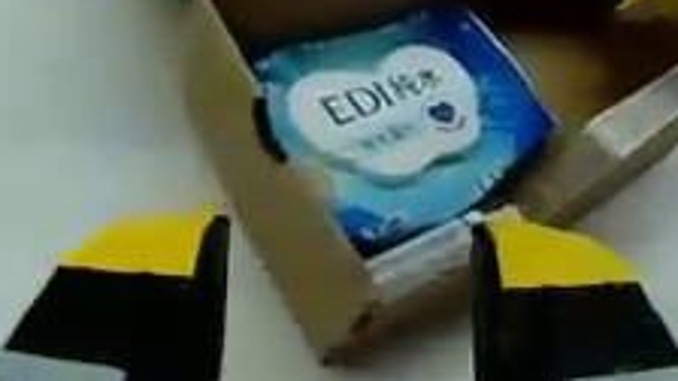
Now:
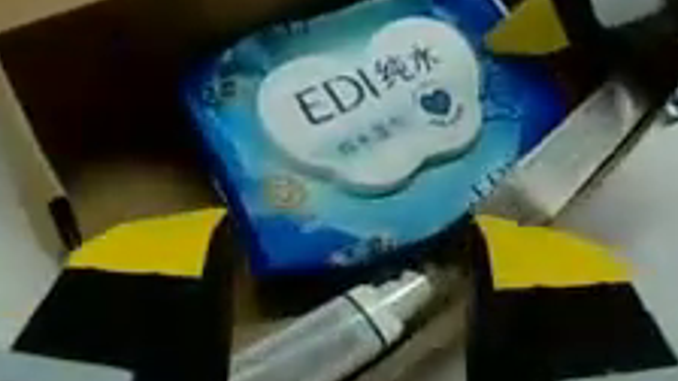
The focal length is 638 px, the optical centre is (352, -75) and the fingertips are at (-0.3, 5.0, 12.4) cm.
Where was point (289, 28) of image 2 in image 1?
[421, 19]
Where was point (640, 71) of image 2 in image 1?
out of view
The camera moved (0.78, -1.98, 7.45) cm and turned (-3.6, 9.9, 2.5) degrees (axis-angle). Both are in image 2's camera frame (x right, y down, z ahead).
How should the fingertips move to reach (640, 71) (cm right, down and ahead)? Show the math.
Same point in image 1: out of view, so can't triangulate
Depth by eye: about 29.8 cm
Right of the camera: about 14.8 cm
Down from the camera: about 7.5 cm
From the fingertips = (right, down, depth) - fingertips = (14.8, 7.5, 29.8) - (-0.3, 5.0, 12.4) = (15.1, 2.5, 17.4) cm
Between the fingers? no
